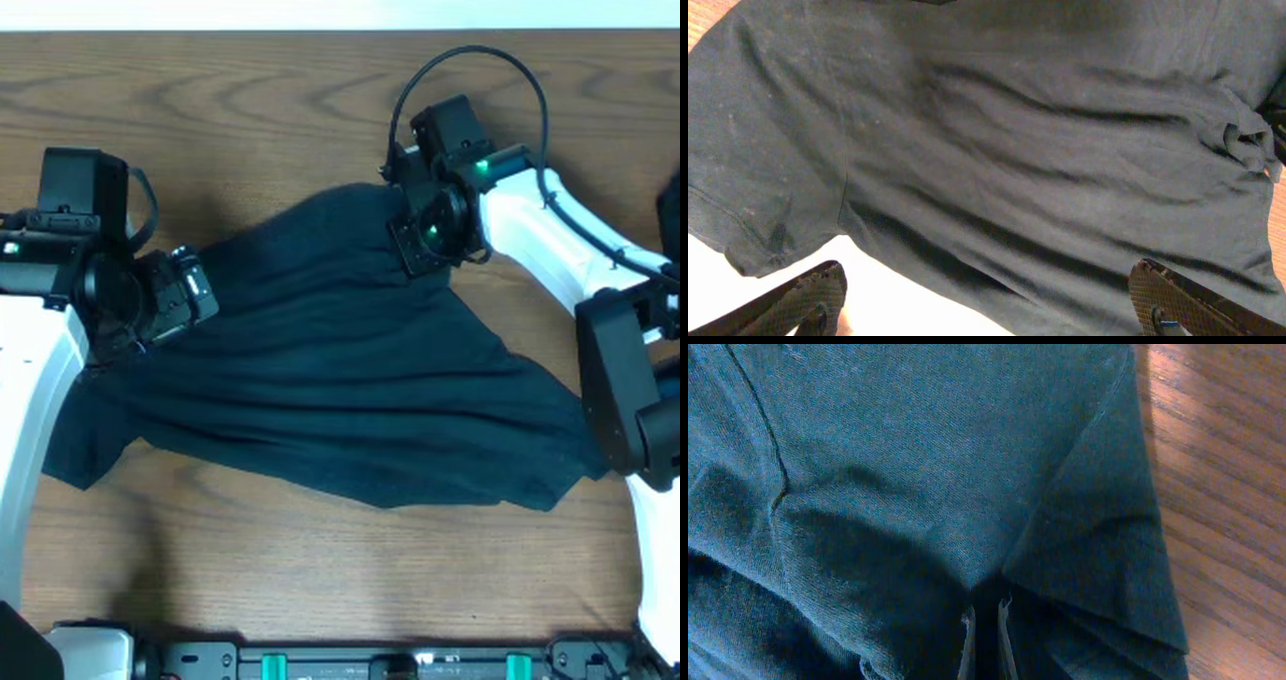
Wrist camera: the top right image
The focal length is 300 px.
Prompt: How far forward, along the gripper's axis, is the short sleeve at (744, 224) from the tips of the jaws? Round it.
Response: around 10 cm

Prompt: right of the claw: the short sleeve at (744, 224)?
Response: no

